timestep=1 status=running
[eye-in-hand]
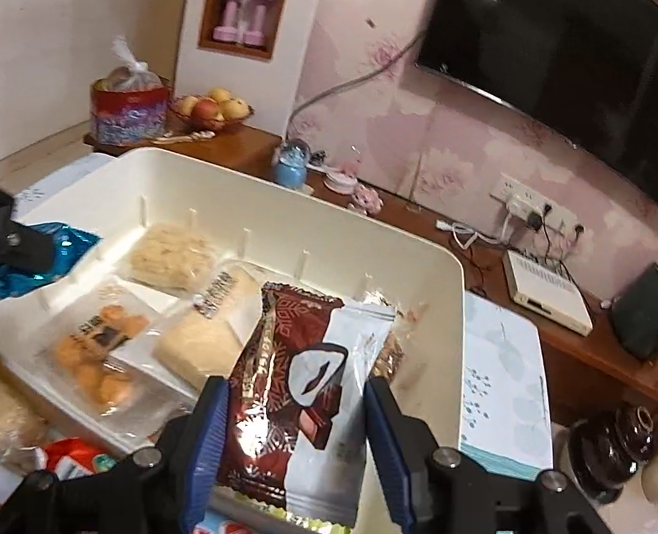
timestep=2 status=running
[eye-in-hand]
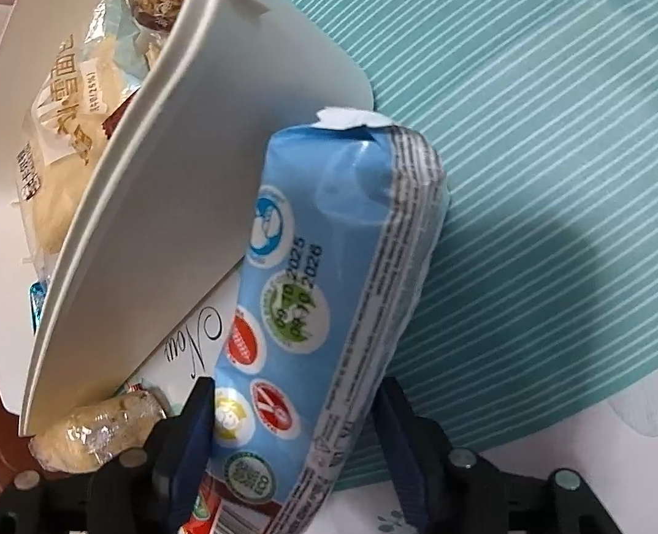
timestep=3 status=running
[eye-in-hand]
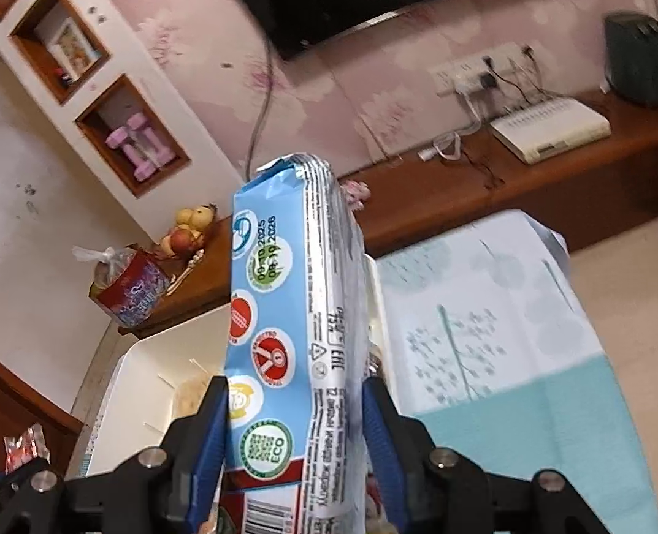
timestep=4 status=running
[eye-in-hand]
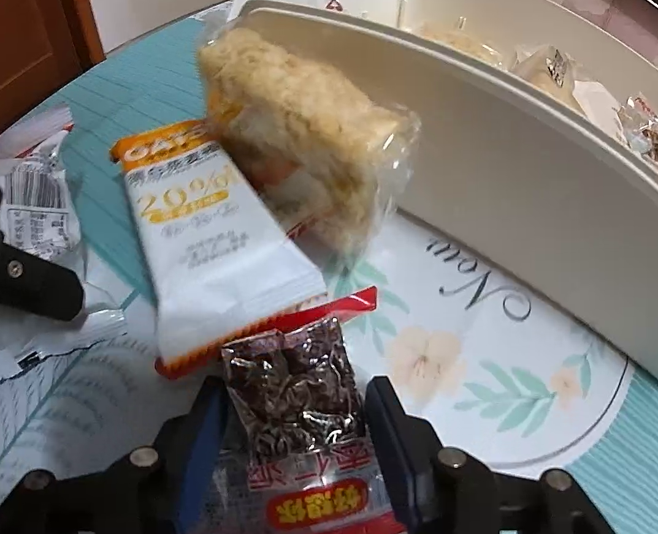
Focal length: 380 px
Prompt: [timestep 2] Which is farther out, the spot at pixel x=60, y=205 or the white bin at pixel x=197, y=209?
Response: the spot at pixel x=60, y=205

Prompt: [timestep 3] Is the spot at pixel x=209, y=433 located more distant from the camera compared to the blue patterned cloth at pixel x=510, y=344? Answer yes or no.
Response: no

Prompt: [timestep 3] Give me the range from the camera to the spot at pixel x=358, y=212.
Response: 111.8 cm

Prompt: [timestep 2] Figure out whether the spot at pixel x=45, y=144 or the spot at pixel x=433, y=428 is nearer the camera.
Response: the spot at pixel x=433, y=428

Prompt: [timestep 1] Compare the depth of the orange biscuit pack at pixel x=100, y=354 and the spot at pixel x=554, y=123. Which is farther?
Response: the spot at pixel x=554, y=123

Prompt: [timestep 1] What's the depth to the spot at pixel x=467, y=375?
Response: 32.5 cm

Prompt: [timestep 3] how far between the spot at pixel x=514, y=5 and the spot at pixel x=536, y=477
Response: 133.5 cm

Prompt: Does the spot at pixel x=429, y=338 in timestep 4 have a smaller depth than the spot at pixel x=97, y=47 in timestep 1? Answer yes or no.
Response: yes

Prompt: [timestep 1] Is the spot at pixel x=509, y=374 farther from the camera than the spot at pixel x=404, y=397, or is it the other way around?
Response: the spot at pixel x=509, y=374

